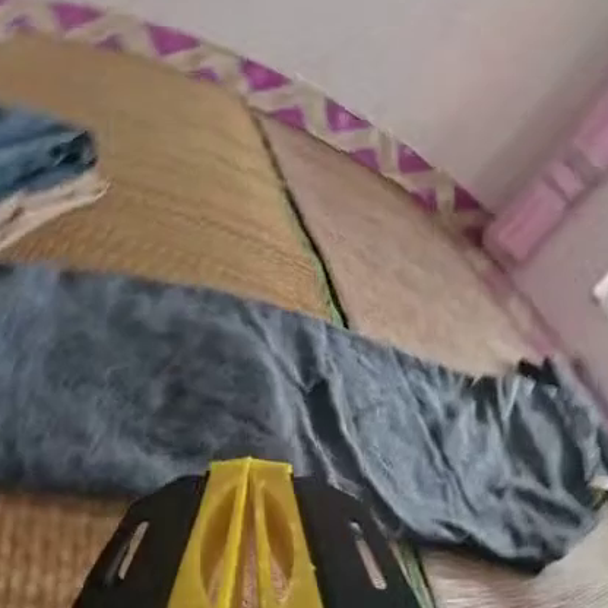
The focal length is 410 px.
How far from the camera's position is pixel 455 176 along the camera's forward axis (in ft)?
11.546

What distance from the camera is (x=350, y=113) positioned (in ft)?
10.168

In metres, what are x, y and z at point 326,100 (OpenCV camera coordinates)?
(0.194, -1.525, 3.014)

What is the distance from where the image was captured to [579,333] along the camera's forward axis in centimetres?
288.9

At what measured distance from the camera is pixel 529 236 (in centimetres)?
334.7

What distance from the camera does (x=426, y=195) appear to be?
11.783ft

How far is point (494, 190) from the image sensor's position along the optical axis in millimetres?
3624

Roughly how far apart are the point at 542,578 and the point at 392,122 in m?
3.261

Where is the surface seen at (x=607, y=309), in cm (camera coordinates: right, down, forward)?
(226.5, -15.6, 275.7)

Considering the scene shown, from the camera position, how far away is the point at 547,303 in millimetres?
3180

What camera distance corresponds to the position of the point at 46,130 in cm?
58.8

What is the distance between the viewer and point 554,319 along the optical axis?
308.7 centimetres

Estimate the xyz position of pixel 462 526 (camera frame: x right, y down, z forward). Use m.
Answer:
(0.217, 0.271, 0.466)
